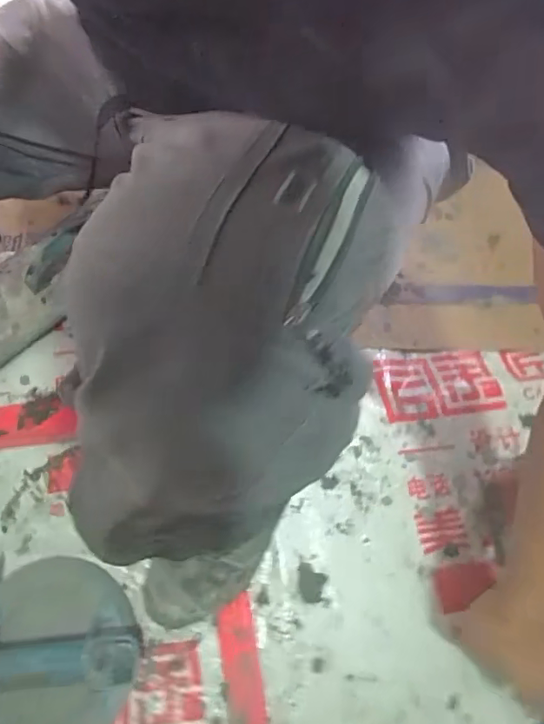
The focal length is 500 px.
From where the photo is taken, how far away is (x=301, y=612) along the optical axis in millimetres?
646

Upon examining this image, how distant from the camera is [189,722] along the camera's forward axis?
1.979 ft

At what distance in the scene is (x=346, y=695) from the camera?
0.630 meters

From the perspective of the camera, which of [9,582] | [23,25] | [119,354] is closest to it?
[119,354]

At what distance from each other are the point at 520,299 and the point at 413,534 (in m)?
0.404

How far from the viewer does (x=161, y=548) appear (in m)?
0.311

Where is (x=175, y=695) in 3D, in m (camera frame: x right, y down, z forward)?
(-0.115, 0.369, 0.608)

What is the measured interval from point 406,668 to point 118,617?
1.093ft

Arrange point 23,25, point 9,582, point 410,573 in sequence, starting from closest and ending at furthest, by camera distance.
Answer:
point 23,25 < point 9,582 < point 410,573

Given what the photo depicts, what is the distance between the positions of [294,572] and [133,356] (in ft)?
1.761

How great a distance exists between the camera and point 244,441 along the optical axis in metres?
0.213

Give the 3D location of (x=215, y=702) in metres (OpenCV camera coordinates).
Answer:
(-0.070, 0.375, 0.614)

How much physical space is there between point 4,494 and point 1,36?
0.550 meters

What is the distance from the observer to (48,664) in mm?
531

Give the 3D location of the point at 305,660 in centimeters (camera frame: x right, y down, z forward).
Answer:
(3.0, 33.1, 63.2)

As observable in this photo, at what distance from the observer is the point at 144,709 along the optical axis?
595mm

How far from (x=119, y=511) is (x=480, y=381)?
635 millimetres

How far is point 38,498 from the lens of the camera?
638 millimetres

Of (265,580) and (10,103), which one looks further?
(265,580)

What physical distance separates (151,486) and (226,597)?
0.415 metres

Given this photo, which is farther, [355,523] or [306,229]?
[355,523]

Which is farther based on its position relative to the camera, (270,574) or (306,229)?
(270,574)

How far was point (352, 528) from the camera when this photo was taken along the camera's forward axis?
2.242 ft
